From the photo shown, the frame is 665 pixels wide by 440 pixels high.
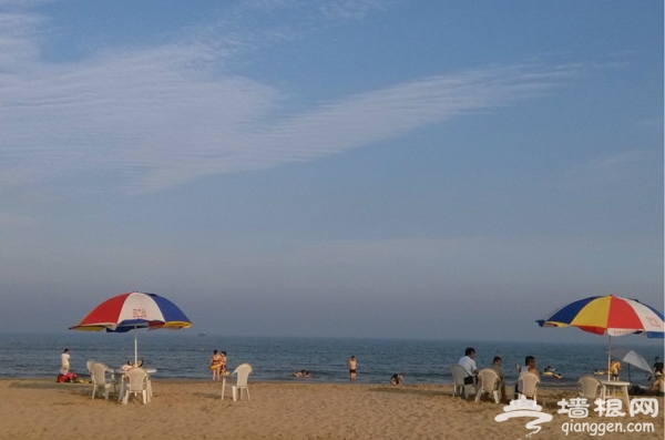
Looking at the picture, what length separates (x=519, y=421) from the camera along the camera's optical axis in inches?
566

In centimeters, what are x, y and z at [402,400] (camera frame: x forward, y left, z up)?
(1808, -159, -409)

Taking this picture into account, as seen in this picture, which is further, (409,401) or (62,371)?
(62,371)

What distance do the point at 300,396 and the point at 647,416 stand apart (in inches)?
310

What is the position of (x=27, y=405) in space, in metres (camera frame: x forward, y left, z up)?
(16.75, 6.41, -3.88)

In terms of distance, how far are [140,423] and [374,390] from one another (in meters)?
8.83

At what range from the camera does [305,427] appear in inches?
550

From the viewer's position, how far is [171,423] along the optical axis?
1415 centimetres

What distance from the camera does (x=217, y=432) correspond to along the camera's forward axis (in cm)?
1330

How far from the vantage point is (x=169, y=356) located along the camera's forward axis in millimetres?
72875

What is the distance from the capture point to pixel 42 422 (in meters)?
14.2

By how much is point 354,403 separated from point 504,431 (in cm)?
463

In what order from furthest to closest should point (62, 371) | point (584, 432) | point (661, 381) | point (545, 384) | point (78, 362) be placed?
point (78, 362) → point (545, 384) → point (62, 371) → point (661, 381) → point (584, 432)

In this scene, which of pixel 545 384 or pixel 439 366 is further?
pixel 439 366

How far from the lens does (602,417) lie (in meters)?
14.9

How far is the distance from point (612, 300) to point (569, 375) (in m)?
44.2

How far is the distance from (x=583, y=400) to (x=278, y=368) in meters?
44.1

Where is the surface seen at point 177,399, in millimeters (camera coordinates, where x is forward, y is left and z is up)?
(17719, 3432, -3985)

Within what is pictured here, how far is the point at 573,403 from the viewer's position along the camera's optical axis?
16109mm

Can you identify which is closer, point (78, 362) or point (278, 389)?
point (278, 389)

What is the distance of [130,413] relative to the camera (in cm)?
1533

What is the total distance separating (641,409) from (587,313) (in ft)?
7.58

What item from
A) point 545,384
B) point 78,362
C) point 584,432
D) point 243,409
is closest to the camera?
point 584,432
